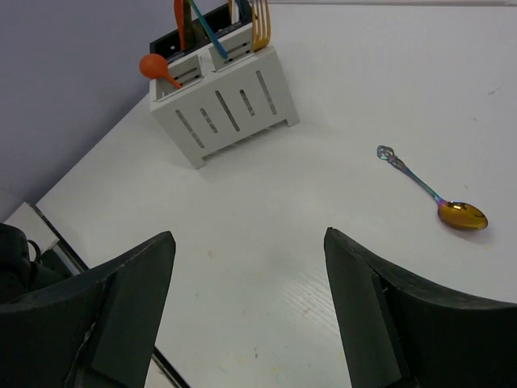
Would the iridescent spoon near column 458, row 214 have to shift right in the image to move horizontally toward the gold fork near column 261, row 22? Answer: no
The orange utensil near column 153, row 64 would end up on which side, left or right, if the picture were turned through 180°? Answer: right
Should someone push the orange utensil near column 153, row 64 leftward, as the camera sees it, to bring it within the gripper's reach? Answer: no
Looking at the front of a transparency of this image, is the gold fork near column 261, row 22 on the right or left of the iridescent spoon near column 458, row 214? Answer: left
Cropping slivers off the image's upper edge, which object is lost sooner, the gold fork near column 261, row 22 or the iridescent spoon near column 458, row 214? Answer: the gold fork
